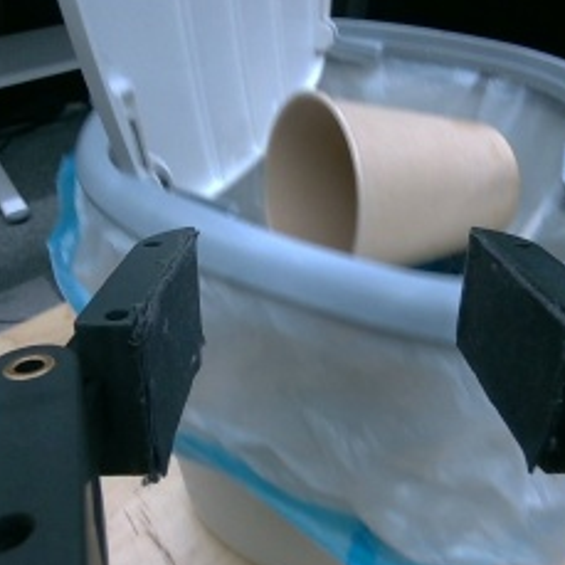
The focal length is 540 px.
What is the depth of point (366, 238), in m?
0.19
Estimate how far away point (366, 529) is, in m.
0.17
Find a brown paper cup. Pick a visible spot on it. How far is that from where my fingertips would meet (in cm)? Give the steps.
Where the fingertips would meet: at (344, 293), depth: about 11.2 cm
Brown paper cup: at (395, 173), depth: about 18.8 cm
Forward = object depth - fingertip depth = 18.8 - 11.2 = 7.6 cm
Right of the fingertips: about 2.5 cm
Down from the fingertips: about -4.1 cm
Distance = sqrt(forward^2 + right^2 + down^2) = sqrt(7.6^2 + 2.5^2 + (-4.1)^2) = 9.0 cm
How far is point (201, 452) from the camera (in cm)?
18.0
